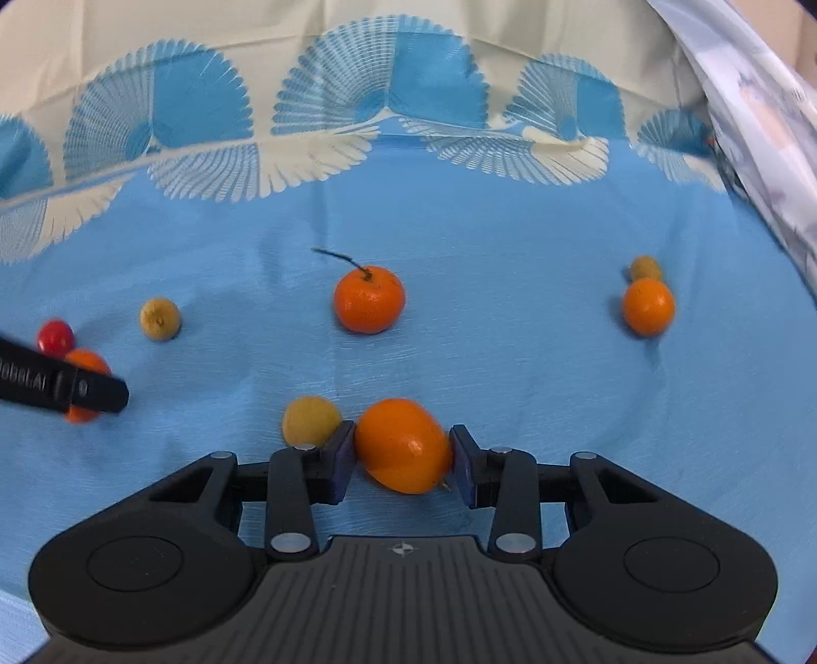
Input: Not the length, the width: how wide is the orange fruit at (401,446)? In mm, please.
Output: Roughly 35 mm.
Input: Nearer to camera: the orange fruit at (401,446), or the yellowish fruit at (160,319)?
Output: The orange fruit is the nearer one.
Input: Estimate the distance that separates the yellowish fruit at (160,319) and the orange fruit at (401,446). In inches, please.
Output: Around 6.4 in.
